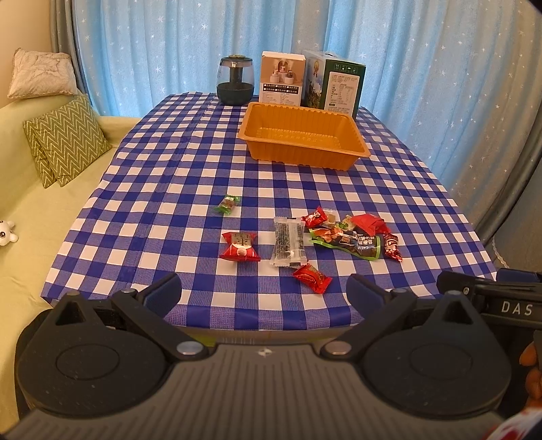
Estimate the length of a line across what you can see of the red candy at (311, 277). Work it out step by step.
True size ~ 4.7 cm
Endpoints: (297, 269), (327, 288)
Size in the image = sqrt((327 - 297)**2 + (288 - 269)**2) = 36 px
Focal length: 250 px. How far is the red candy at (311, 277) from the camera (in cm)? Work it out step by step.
Depth = focal length * true size / size in the image = 250 * 4.7 / 36 = 32.6 cm
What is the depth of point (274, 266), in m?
0.348
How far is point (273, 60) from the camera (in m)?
0.670
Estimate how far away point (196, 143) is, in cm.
58.5
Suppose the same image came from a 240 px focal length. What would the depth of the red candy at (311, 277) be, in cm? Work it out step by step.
Depth = focal length * true size / size in the image = 240 * 4.7 / 36 = 31.3 cm
